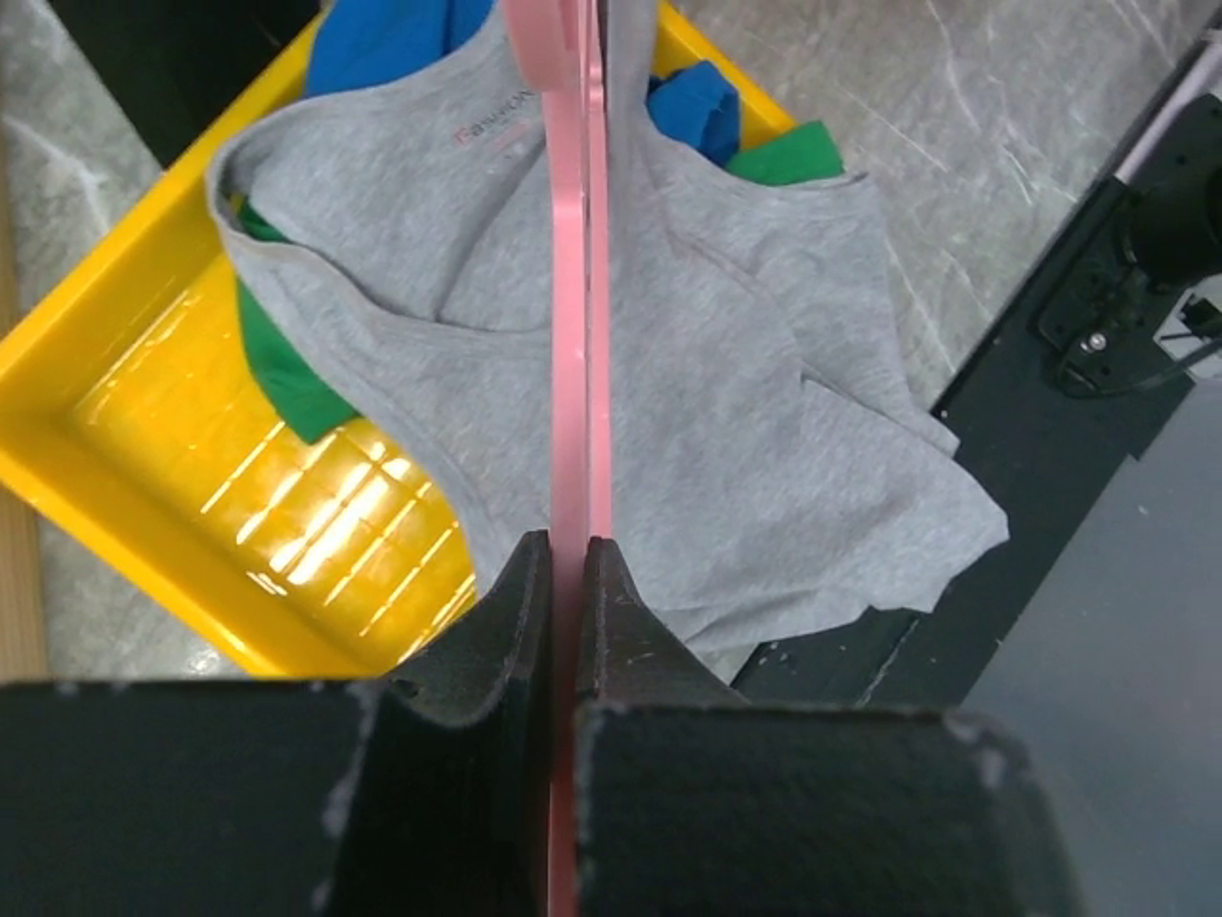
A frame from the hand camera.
How much length does the green garment seen at (804,153) have? A rough figure will do. Use a full sentence. Taking its longest dimension, the green garment seen at (804,153) measures about 5 cm.
will need to grip the green garment seen at (804,153), how wide is it
A rough figure will do. Use a full sentence. To grasp the green garment seen at (804,153), the gripper must open about 2 cm.
How far is the blue garment seen at (371,42) from where the picture was taken? A rough figure will do. Use a full sentence. The blue garment seen at (371,42) sits 32 cm from the camera.
